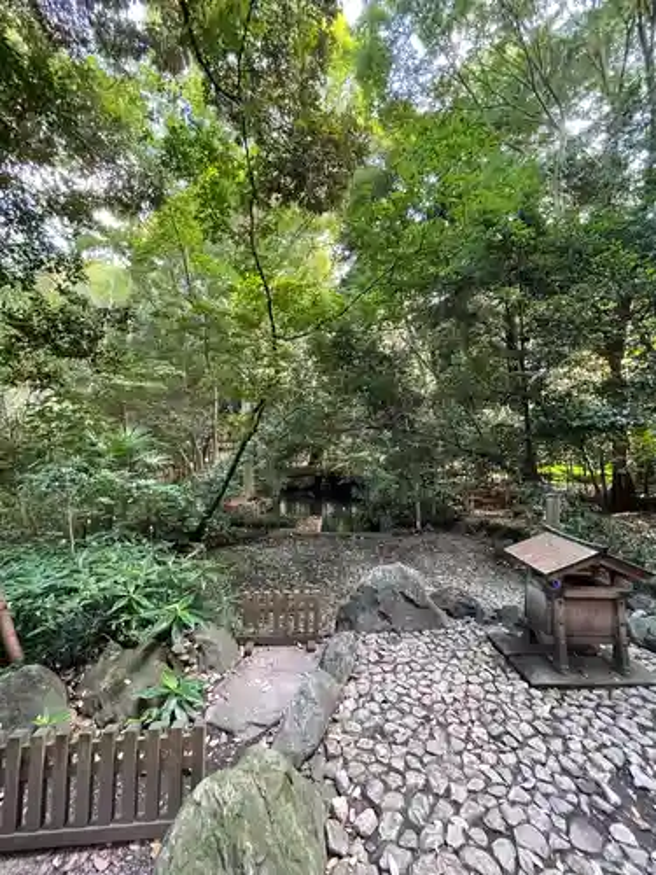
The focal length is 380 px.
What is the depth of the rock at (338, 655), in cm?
254.8
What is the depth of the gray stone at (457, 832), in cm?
152.3
